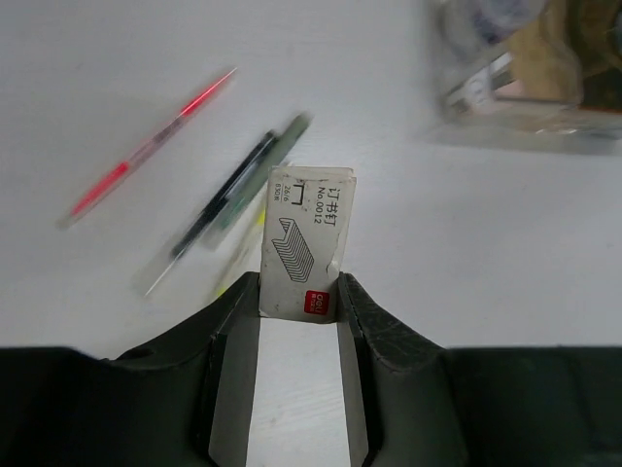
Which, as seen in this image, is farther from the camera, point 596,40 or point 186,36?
point 596,40

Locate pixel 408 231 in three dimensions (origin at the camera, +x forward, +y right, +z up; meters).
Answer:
(0.312, 0.078, 0.006)

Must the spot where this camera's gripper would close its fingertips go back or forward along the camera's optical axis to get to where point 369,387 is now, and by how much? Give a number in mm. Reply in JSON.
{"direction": "back", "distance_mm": 84}

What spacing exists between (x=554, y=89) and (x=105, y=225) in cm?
38.0

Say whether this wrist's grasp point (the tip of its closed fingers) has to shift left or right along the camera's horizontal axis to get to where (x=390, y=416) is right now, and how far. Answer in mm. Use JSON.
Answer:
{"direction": "right", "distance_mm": 17}

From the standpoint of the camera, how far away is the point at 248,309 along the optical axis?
0.118 metres

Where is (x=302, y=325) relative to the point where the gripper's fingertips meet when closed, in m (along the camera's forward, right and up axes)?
(0.131, -0.002, -0.047)

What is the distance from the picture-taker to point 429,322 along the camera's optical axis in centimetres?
31.5

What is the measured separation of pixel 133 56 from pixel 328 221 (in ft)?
0.685

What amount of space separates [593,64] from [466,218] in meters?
0.194

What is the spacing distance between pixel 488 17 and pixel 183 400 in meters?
0.336

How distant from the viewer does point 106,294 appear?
0.240 meters

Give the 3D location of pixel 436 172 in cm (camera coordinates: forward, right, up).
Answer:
(32.4, 10.5, 5.6)

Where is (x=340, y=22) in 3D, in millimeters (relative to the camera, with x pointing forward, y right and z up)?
(301, 22, 172)

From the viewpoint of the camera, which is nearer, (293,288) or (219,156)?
(293,288)

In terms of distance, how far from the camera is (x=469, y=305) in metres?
0.328

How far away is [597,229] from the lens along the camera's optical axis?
1.255ft

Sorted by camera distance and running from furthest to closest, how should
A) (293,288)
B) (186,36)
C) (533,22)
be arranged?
(533,22) > (186,36) > (293,288)

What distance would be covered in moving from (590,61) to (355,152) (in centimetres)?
25.4

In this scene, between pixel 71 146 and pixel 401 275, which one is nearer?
pixel 71 146

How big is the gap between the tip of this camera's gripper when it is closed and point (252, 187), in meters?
0.132

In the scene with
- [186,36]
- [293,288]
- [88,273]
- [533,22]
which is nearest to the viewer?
[293,288]

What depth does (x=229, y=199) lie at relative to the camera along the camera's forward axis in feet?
0.854

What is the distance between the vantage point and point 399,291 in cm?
30.7

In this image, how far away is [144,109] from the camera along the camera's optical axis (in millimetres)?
252

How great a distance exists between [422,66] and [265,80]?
0.139 metres

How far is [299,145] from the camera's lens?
0.286 metres
